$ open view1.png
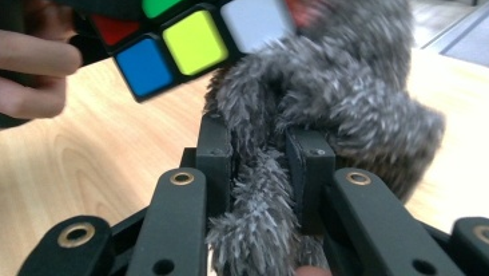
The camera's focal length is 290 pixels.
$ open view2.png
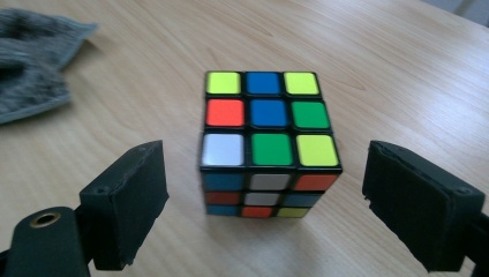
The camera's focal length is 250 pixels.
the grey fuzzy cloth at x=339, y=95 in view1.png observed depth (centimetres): 10.2
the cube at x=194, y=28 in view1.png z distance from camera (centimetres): 8.2
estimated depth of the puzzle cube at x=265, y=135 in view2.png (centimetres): 9.3
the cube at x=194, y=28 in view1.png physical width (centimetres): 1.6
